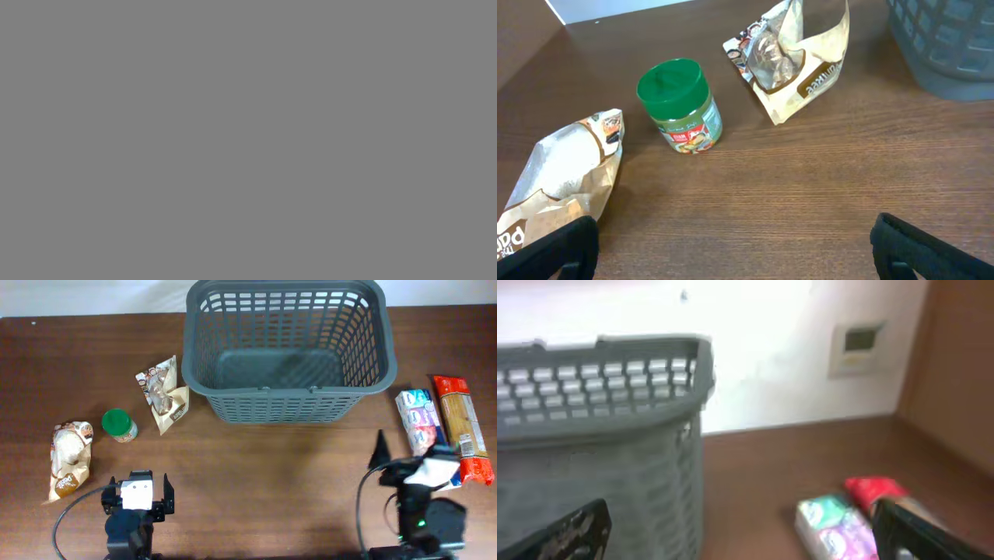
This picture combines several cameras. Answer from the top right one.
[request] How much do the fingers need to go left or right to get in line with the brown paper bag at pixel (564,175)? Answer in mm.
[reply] left by 193 mm
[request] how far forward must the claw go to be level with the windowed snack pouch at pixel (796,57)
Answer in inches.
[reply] ~9.4 in
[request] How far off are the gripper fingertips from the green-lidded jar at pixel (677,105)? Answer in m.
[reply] ~0.161 m
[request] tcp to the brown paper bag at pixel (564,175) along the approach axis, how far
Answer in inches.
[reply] ~5.9 in
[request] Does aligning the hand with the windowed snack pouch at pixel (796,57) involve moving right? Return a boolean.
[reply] true
